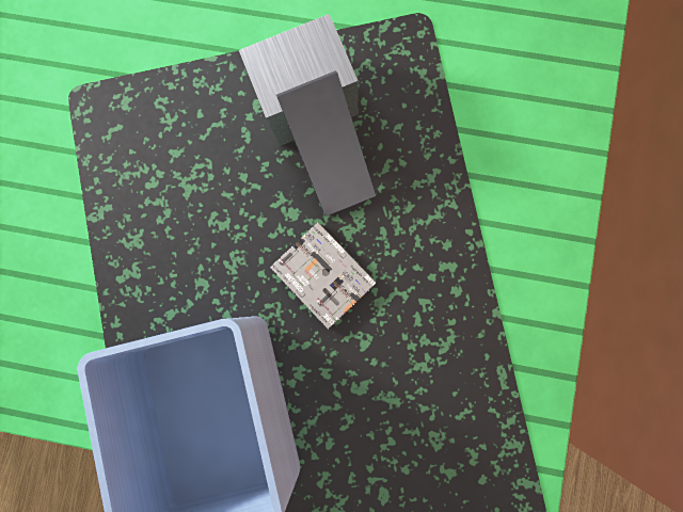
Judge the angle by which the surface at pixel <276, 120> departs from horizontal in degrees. 89°
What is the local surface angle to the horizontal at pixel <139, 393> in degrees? 90°
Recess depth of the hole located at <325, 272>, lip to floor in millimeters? 4 mm
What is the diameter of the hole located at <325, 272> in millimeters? 8 mm
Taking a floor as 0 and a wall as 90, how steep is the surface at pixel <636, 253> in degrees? 90°
